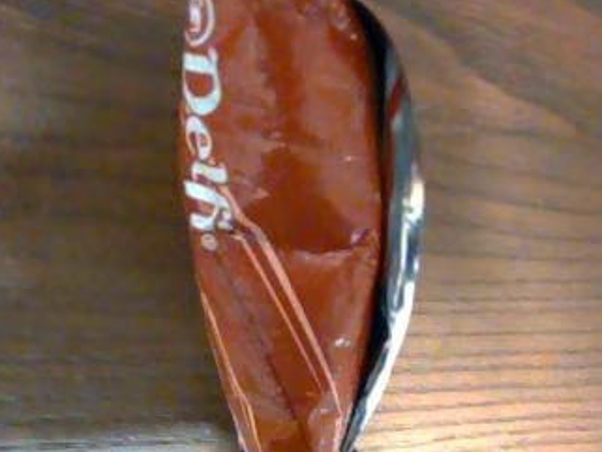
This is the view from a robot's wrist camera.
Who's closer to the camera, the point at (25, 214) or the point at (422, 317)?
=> The point at (25, 214) is closest.
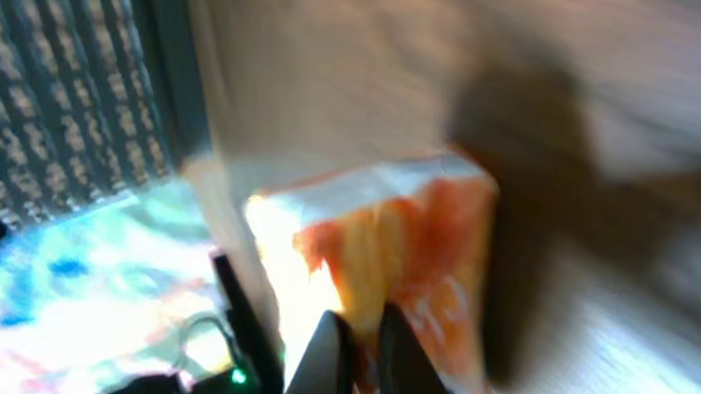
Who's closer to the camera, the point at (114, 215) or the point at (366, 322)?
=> The point at (366, 322) is closest.
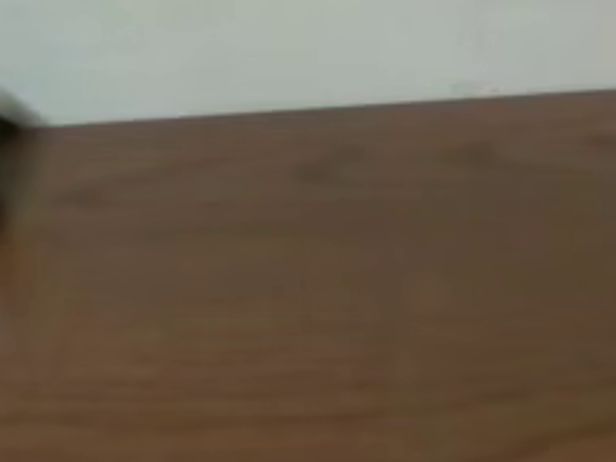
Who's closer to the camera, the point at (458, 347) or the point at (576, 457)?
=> The point at (576, 457) is closest.
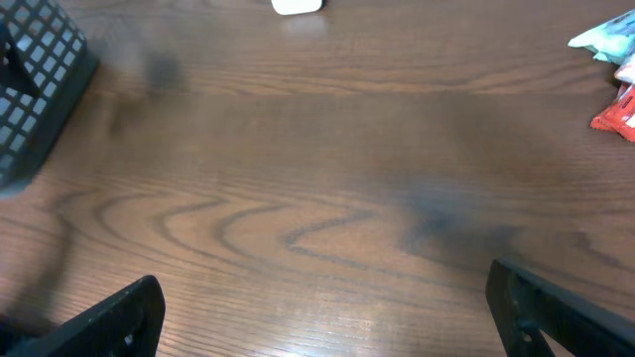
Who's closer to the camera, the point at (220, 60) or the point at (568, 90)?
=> The point at (568, 90) is closest.
